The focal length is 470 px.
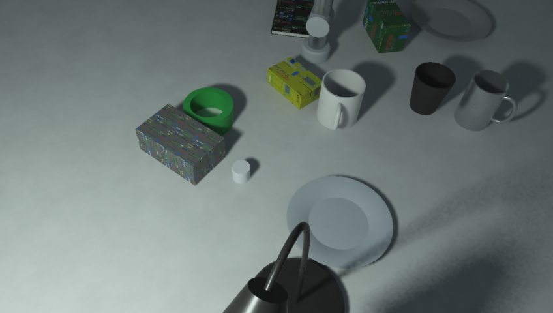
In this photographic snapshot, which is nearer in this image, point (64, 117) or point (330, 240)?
point (330, 240)

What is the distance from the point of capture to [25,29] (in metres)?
1.178

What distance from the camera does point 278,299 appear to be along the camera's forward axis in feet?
1.410

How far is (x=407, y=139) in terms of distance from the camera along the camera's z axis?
3.338ft

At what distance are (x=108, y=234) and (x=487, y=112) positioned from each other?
800mm

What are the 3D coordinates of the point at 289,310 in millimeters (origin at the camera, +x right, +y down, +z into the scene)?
(21, 246, 748)

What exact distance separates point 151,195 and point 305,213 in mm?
294

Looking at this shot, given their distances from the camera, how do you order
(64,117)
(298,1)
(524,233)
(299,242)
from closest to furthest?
(299,242) < (524,233) < (64,117) < (298,1)

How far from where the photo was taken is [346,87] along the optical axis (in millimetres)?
1037

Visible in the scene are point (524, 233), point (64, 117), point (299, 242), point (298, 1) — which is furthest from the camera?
point (298, 1)

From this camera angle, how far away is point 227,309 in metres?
0.443

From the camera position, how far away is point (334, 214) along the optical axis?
882 mm

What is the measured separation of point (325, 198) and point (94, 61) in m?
0.647

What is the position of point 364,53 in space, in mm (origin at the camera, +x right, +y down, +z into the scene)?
(224, -264, 1196)

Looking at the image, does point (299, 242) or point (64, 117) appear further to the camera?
point (64, 117)

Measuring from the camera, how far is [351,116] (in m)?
0.998

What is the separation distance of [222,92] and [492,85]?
0.588m

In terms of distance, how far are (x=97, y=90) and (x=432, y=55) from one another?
2.711 ft

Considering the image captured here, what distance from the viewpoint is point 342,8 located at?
131.6cm

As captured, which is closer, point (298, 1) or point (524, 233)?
point (524, 233)

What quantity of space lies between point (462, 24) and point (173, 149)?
88.8 cm

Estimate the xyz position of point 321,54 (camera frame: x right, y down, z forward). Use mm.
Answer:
(108, -247, 1133)

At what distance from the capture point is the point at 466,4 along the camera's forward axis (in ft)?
4.377
